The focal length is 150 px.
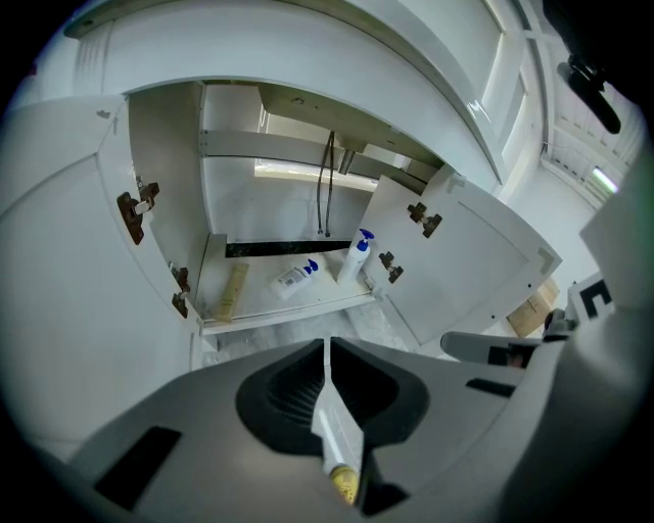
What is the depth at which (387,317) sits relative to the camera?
0.481m

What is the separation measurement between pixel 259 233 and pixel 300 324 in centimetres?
46.3

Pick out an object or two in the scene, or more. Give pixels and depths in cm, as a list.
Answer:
- under-sink cabinet floor [307, 303]: 44.0 cm
- tan tube [235, 291]: 38.9 cm
- upright pump bottle [358, 256]: 44.1 cm
- lotion bottle [295, 278]: 44.1 cm

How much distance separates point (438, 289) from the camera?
332 millimetres

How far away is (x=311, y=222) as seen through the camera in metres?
0.776

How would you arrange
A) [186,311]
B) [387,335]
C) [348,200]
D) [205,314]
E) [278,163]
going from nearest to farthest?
[186,311]
[205,314]
[278,163]
[387,335]
[348,200]

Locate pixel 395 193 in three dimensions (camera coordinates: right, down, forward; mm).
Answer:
(212, -216, 429)

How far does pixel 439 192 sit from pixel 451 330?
1.101ft

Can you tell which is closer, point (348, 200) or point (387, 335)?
point (387, 335)

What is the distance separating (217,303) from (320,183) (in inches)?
22.90

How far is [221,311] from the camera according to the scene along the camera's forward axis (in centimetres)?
34.2

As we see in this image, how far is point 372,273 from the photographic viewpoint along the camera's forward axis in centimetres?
55.8

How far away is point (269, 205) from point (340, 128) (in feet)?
1.443

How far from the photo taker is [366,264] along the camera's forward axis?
0.588 m

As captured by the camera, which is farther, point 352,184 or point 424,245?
point 352,184

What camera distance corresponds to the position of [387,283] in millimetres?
478

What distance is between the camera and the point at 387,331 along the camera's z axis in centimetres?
68.1

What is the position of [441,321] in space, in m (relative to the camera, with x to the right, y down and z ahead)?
(0.290, 0.146, 0.324)
